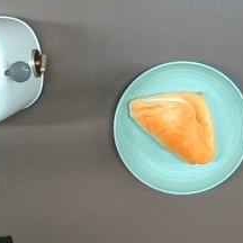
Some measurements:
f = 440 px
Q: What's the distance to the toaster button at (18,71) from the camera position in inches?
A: 20.3 in
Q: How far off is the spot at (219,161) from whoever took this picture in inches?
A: 25.5 in
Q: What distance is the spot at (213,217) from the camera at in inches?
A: 26.7 in
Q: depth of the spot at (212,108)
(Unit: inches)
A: 24.9 in
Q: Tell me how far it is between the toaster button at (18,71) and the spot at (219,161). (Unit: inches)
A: 12.6 in
